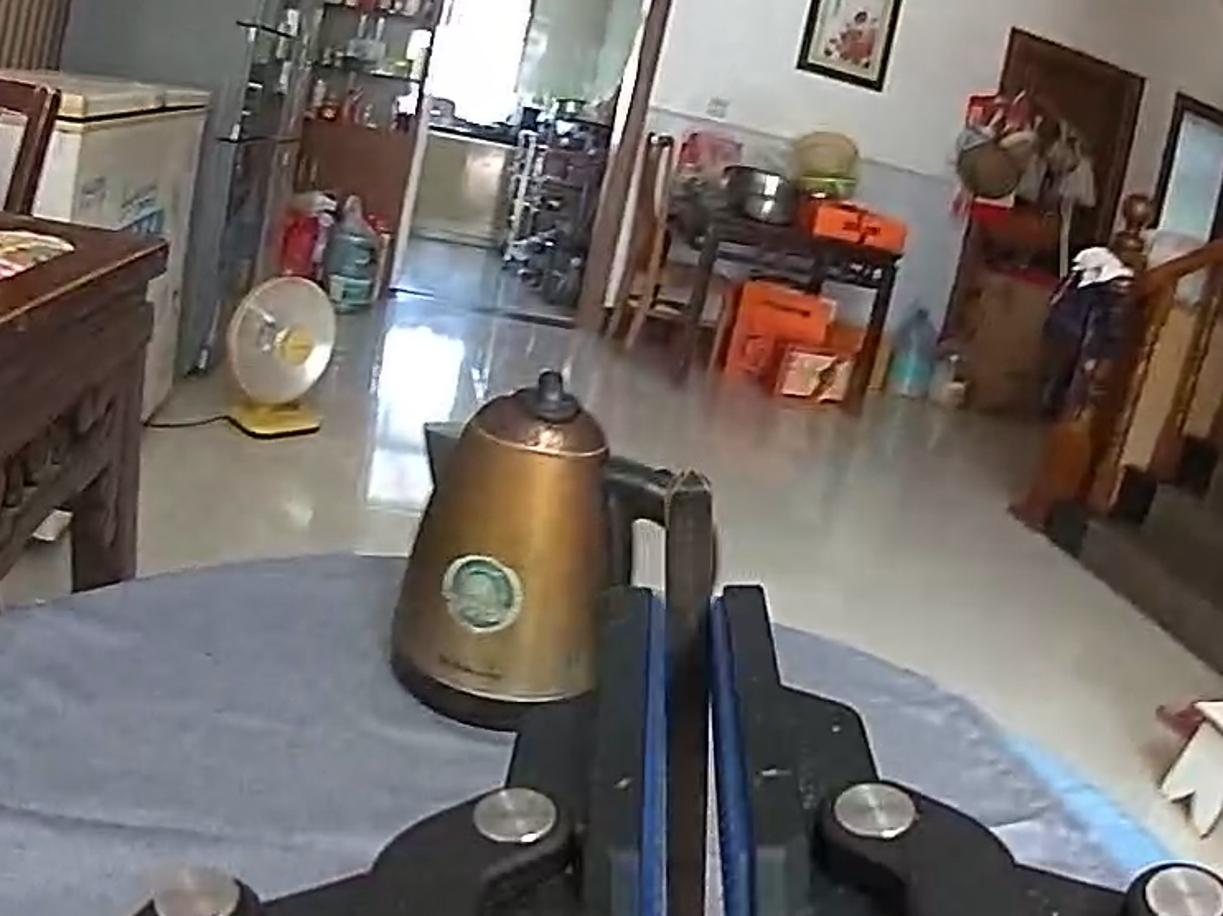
Along whichever side is longest, how long is the brass kettle (centimeters)? Leave out the unit. -> 24.2
how wide would u say the brass kettle is
In centimeters, please. Leave out the unit. -> 14.6
Depth estimate for the brass kettle, please. In centimeters, please. Leave out the unit. -> 64.0
